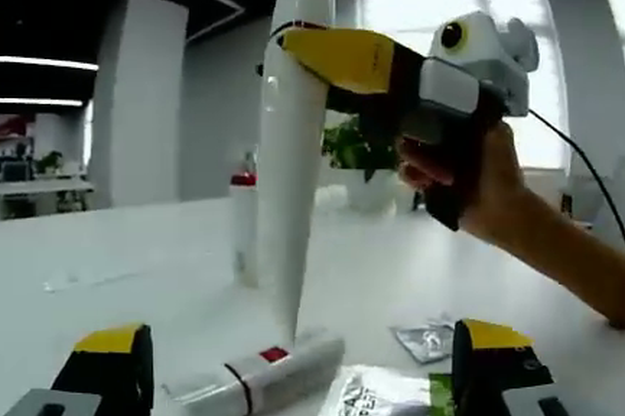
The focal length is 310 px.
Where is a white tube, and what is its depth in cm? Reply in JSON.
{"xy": [292, 111], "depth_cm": 13.2}
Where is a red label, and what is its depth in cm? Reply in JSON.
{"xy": [273, 353], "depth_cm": 17.1}
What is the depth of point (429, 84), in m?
0.126
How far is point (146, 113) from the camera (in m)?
2.546
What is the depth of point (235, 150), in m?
3.341
